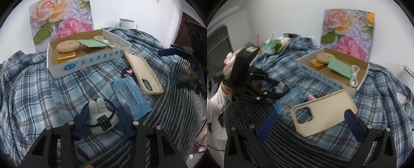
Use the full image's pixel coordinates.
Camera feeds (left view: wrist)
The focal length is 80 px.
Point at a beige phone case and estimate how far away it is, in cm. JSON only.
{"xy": [142, 73], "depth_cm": 17.9}
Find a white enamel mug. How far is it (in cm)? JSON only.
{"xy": [126, 24], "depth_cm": 37.7}
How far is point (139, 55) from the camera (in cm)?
22.7
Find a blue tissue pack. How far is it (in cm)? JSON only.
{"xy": [130, 95], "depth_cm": 11.8}
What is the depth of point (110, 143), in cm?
9.0
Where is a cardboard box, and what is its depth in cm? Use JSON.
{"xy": [90, 61], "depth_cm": 18.1}
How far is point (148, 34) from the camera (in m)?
0.370
